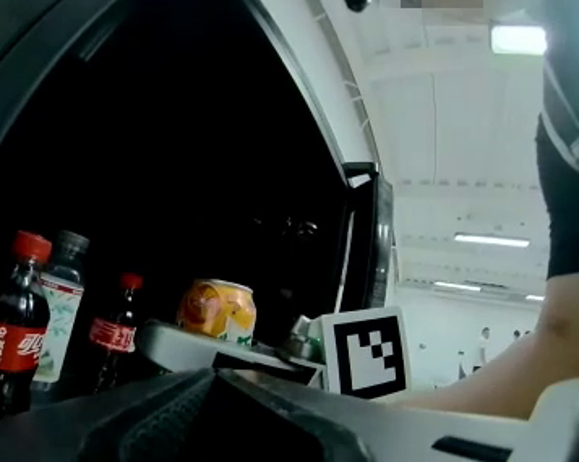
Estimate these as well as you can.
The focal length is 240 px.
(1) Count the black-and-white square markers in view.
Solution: There is one black-and-white square marker.
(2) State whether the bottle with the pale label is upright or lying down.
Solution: upright
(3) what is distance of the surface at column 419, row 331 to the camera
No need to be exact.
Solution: around 5.51 m
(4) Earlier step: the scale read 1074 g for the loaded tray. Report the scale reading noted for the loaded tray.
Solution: 1074 g
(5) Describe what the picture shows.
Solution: A tilted, low view shows drinks in front of a dark open space, with a black-and-white square marker, a person's bare limb and a bright white ceiling with lights to the right.
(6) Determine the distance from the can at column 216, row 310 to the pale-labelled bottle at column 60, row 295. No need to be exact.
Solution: around 0.17 m
